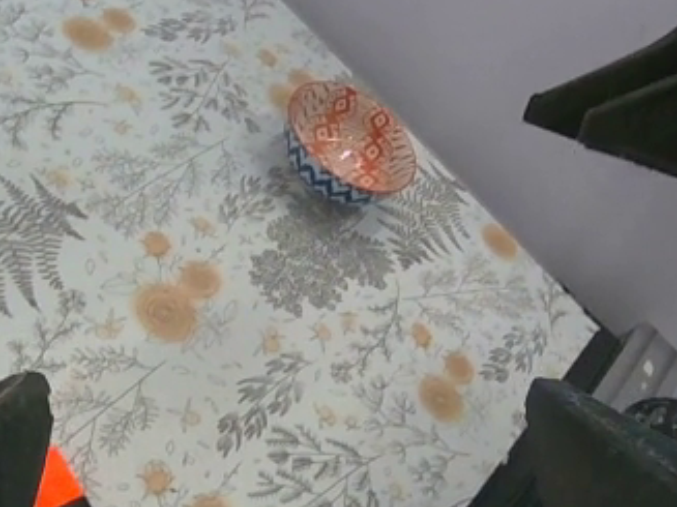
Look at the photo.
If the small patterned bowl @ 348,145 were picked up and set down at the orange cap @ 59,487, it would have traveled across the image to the left.
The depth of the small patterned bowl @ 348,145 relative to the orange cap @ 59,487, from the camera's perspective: farther.
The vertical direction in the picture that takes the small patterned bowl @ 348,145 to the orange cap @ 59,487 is down.
